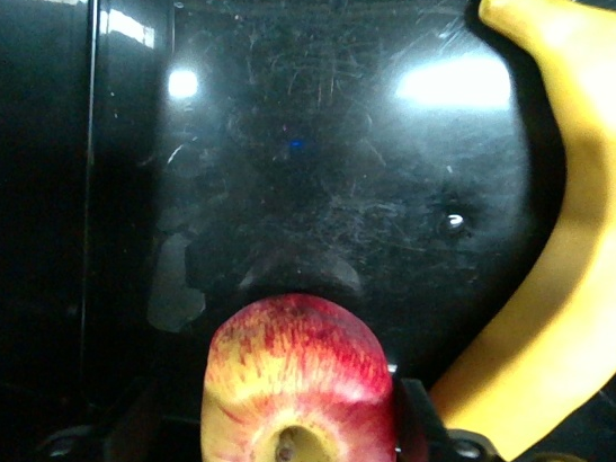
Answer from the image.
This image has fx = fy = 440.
**Question:** Is it the glossy box floor at column 313, row 135 or the apple at column 298, row 399 that's farther from the camera?
**Answer:** glossy box floor

**Question:** Say the depth of the banana at column 572, row 281. (Unit: cm) A rough figure will do. Number only.
**Answer:** 15

**Question:** Estimate how far the apple at column 298, row 399 lies from the banana at column 572, row 281 in the physical scene. (Unit: cm) A rough figure will do. Number only.
**Answer:** 10

**Question:** Tell me how far it is between the point at column 371, row 114 and the point at column 246, row 26. (Unit: cm) A rough figure will do. Number only.
**Answer:** 6

**Question:** Could you work out the distance between the glossy box floor at column 313, row 135 and the point at column 292, row 94? (Unit: cm) A rough figure will do. Number only.
**Answer:** 2

**Question:** how far away is the point at column 159, row 131 from the point at column 287, row 23
(Unit: cm) A rough figure will do. Number only.
**Answer:** 6

**Question:** What's the distance to the point at column 371, row 114 from the camera position? (Unit: cm) A rough figure will do. Number only.
**Answer:** 17

